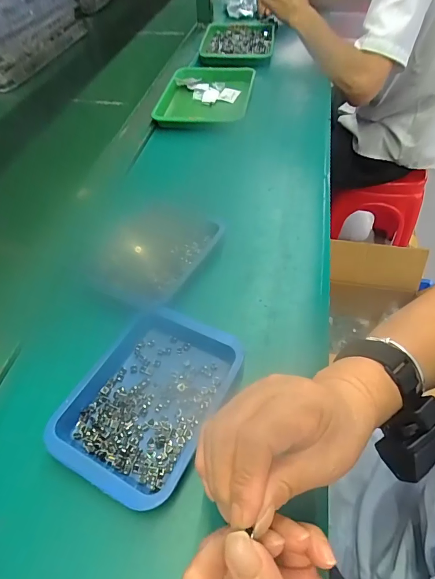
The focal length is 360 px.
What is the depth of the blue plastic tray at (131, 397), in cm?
32.0
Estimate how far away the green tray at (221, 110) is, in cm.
68.9
